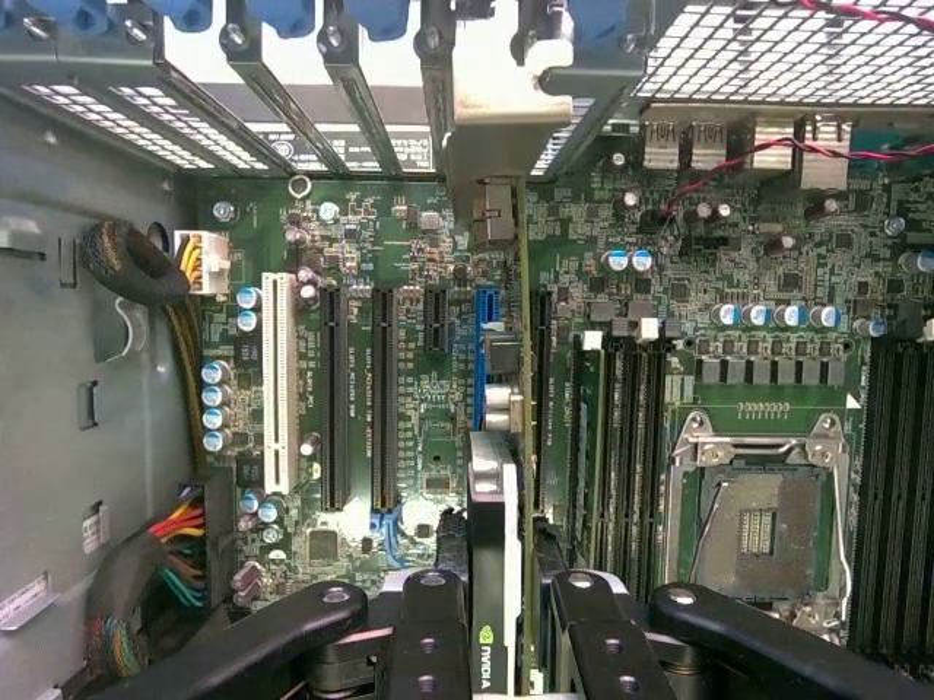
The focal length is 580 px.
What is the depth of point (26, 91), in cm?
13.4
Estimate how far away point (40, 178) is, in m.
0.152
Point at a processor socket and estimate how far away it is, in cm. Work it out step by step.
Pixel: (759, 514)
Opposite edges: (667, 503), (836, 509)
Size in pixels = √((836 - 667)² + (509 - 503)²) = 169 px
Real size ≈ 7.3 cm
Depth = focal length · real size / size in pixels = 580 · 7.3 / 169 = 25.1 cm
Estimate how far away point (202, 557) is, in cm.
21.7
